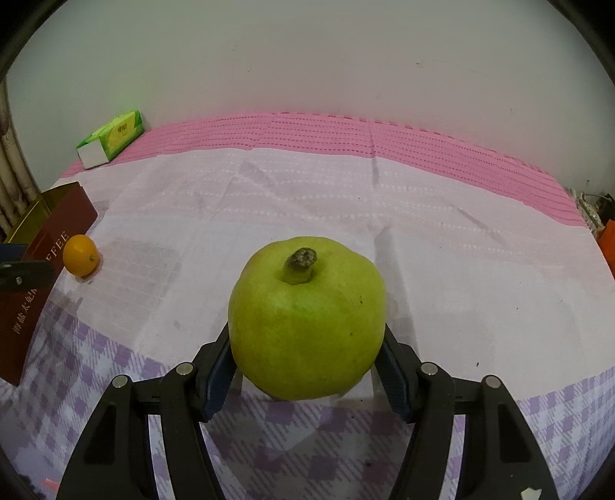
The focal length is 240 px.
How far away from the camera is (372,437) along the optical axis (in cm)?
8.4

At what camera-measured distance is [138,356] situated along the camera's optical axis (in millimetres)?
105

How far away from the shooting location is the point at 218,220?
174 millimetres

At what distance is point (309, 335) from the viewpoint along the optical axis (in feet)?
0.23

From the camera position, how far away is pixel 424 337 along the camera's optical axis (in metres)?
0.11

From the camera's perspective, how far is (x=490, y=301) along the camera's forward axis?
0.13 metres

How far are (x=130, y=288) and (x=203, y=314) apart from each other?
2.65 inches

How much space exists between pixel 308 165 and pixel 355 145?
3.16 inches

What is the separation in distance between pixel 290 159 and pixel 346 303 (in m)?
0.20

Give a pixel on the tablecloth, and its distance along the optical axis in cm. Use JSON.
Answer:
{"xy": [442, 238], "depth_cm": 16.1}

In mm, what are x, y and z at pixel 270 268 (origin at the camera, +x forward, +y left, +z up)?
(79, 12, -3)

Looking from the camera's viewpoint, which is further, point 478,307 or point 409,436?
point 478,307

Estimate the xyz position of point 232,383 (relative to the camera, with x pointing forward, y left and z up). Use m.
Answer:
(0.102, 0.036, -0.060)

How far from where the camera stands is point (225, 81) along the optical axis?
0.30 meters

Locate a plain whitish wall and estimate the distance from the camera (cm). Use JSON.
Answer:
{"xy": [307, 58], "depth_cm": 26.0}

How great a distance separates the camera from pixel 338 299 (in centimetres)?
7.2

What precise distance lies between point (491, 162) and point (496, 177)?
0.162 ft

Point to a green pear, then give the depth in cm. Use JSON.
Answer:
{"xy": [307, 322], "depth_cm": 6.9}

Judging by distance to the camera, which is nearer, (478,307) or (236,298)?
(236,298)

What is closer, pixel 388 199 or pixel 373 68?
pixel 388 199
